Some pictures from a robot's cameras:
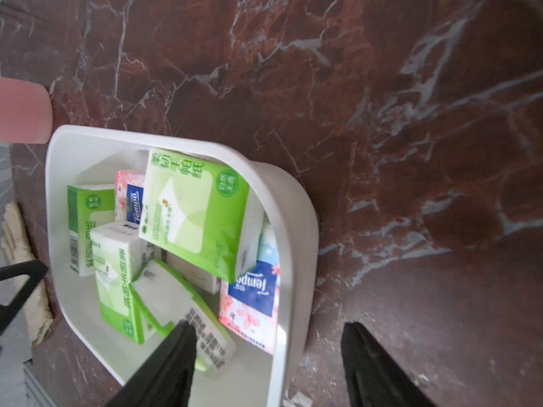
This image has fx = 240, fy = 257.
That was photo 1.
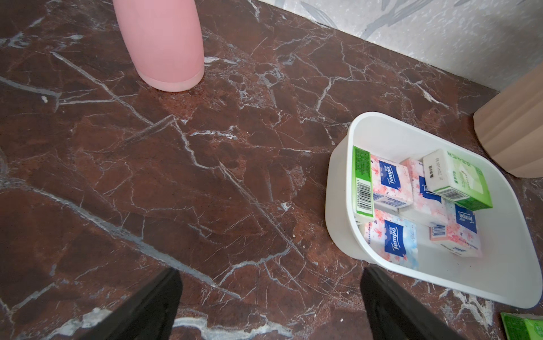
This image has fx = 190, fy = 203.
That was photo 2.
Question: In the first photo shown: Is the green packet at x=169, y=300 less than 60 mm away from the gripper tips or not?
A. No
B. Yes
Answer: A. No

